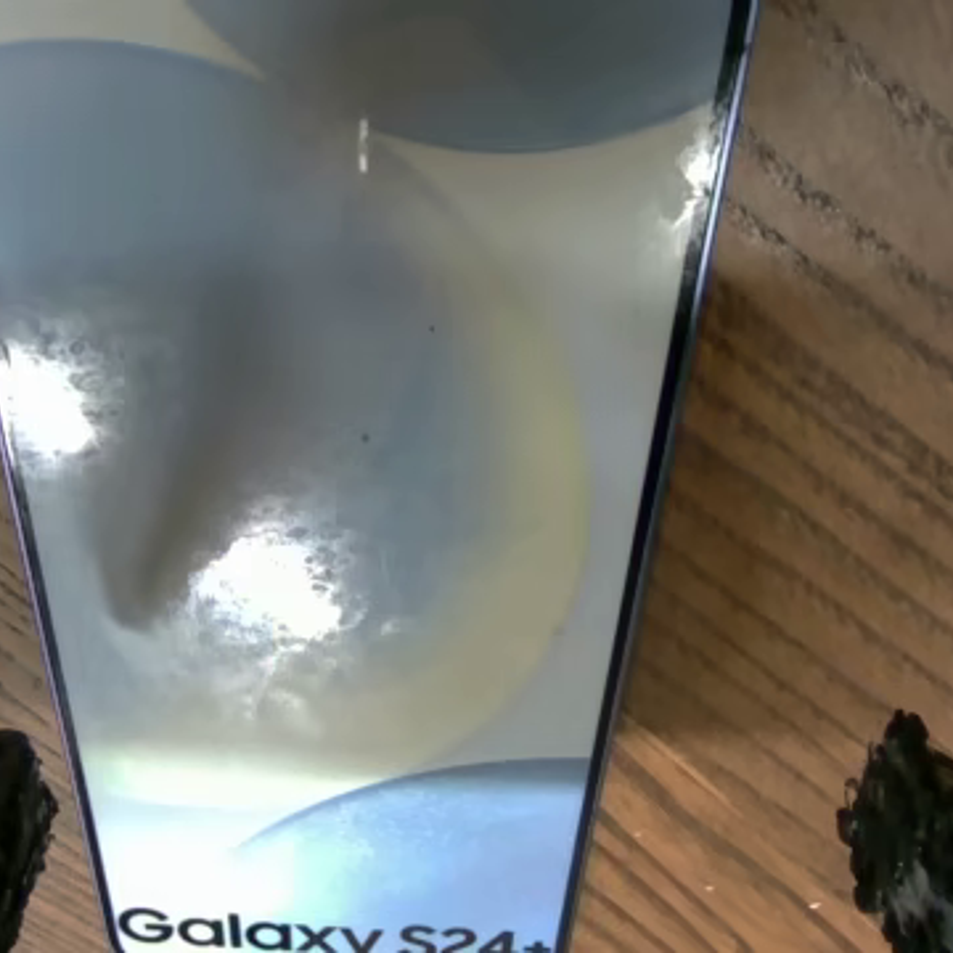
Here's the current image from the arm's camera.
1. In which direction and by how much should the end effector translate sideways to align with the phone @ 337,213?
12 millimetres left
